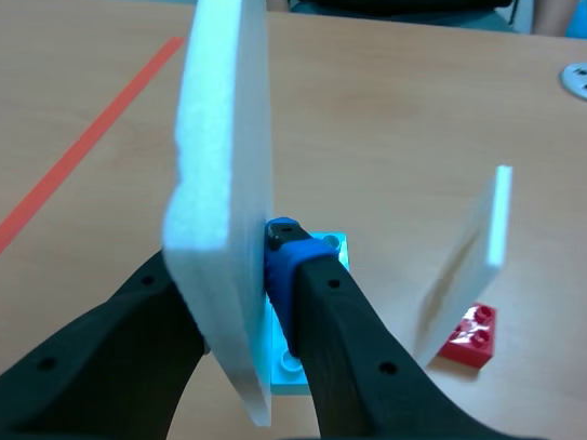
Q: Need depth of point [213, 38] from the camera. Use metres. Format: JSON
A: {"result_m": 0.069}
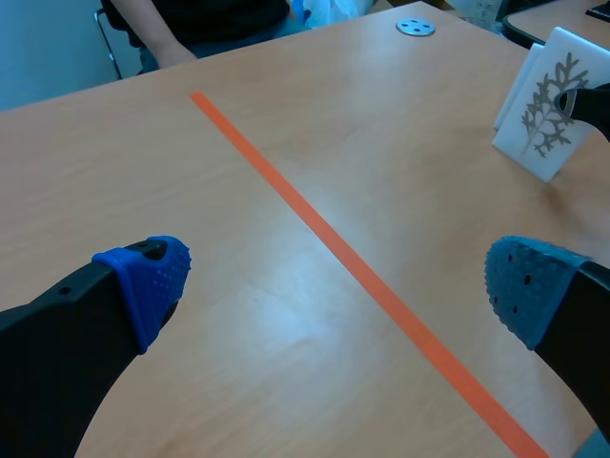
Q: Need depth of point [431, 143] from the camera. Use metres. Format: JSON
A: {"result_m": 0.505}
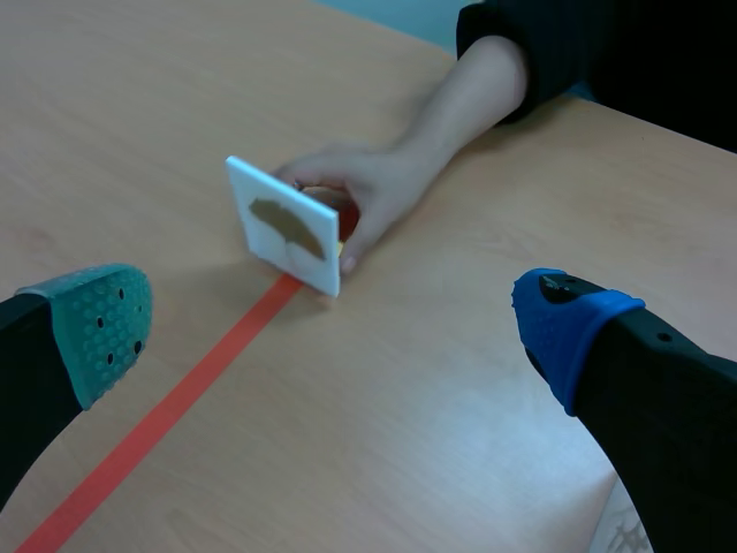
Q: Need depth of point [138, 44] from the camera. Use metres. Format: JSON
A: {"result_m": 0.595}
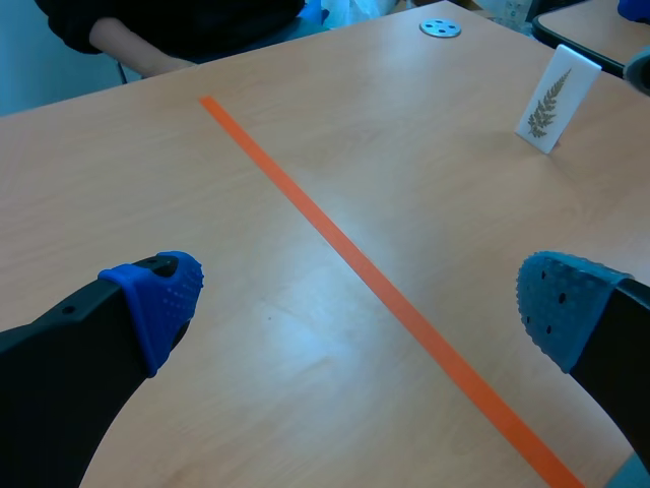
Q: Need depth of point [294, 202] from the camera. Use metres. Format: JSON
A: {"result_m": 0.434}
